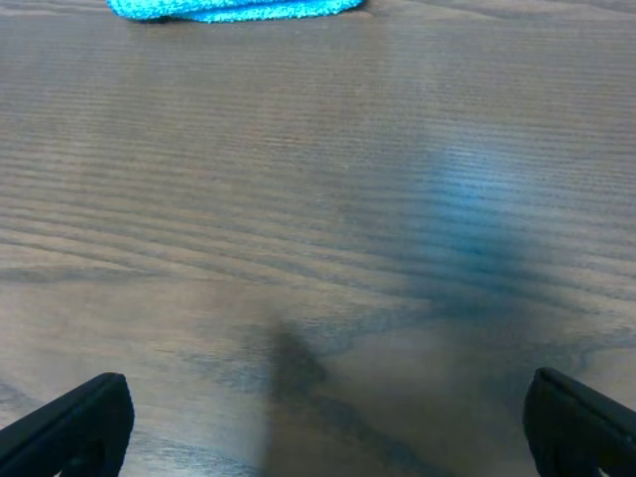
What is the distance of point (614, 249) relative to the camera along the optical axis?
0.18m

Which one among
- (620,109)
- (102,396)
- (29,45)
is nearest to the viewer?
(102,396)

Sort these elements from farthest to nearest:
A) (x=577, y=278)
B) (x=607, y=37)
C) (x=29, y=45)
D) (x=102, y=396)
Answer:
(x=29, y=45), (x=607, y=37), (x=577, y=278), (x=102, y=396)

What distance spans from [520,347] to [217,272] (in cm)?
13.2

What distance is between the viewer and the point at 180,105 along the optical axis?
24.7cm

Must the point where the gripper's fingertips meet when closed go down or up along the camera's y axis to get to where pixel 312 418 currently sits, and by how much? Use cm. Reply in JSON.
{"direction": "down", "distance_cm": 3.6}

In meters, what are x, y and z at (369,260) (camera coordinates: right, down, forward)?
(0.023, 0.010, 0.193)

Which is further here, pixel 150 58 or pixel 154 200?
pixel 150 58

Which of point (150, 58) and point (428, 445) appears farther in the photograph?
point (150, 58)

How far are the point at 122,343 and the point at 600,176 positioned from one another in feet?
0.76

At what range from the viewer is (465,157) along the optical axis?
0.698 ft

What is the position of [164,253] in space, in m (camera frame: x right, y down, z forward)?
(-0.073, 0.007, 0.205)

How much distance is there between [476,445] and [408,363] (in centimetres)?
3.7

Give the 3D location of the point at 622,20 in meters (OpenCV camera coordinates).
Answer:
(0.175, -0.126, 0.244)

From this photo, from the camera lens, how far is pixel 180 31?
0.28 metres

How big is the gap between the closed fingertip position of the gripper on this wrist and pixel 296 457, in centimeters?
8.2

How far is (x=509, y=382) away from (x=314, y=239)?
10.0 cm

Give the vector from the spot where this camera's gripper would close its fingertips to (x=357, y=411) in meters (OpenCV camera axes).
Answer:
(0.015, 0.033, 0.070)

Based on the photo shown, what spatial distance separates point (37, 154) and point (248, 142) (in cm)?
12.1

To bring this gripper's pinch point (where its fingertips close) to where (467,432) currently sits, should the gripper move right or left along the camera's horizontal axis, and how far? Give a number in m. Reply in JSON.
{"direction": "right", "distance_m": 0.056}

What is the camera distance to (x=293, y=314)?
185mm

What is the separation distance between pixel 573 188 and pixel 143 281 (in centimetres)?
20.5

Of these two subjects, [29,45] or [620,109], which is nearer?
[620,109]

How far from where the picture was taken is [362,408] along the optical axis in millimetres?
166

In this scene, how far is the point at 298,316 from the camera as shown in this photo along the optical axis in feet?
0.61

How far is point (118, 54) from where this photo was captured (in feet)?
0.90

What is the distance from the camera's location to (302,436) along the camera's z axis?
0.16 m
